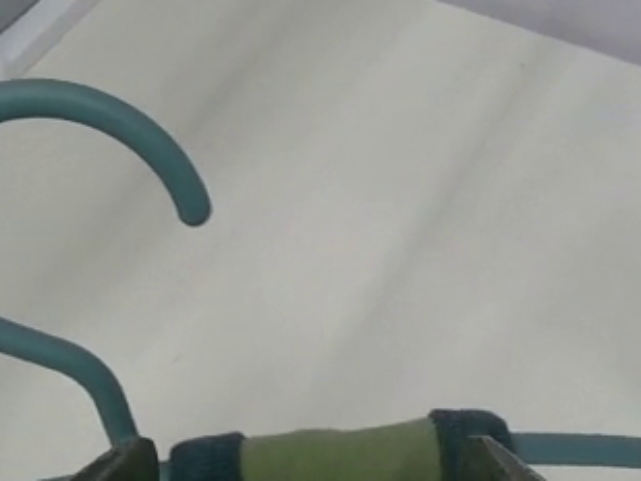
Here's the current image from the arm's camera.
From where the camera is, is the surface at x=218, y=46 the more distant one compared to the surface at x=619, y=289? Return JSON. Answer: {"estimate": true}
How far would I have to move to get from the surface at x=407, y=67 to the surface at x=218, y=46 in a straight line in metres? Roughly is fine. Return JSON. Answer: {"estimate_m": 0.17}
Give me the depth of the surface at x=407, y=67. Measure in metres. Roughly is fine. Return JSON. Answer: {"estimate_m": 0.72}
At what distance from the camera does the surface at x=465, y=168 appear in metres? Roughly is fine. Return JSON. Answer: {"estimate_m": 0.64}
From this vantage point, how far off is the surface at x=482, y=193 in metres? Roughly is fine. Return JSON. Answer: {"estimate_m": 0.62}
